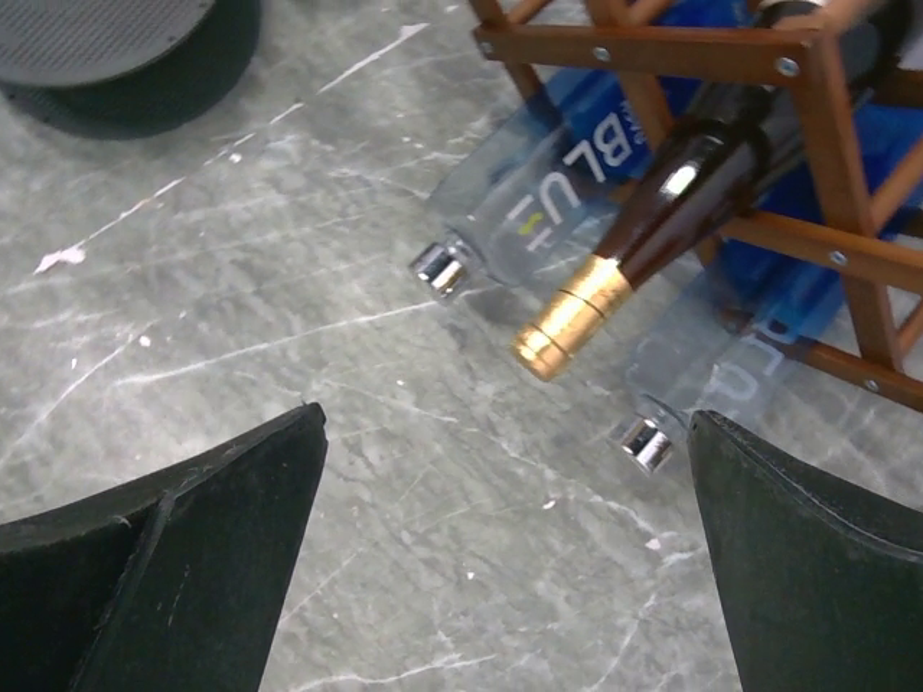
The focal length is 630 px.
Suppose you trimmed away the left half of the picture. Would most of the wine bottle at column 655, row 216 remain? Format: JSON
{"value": "yes"}
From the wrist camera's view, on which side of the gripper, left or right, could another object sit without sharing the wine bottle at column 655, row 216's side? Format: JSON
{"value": "left"}
